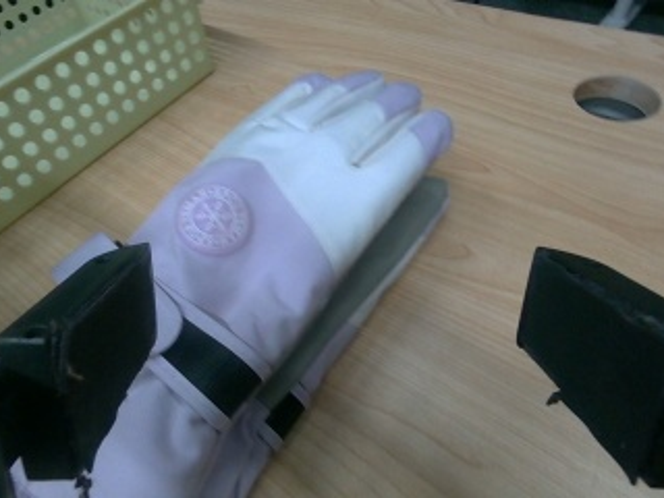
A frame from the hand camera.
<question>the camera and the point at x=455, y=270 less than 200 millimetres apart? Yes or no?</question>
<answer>No.</answer>
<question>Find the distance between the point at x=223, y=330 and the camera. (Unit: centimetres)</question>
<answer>14.8 centimetres.</answer>
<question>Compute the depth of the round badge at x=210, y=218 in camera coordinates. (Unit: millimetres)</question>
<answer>172 millimetres.</answer>
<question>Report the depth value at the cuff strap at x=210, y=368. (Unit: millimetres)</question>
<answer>141 millimetres.</answer>
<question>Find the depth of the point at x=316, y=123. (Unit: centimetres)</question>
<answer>20.6 centimetres.</answer>
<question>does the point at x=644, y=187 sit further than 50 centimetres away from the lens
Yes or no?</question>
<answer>No.</answer>
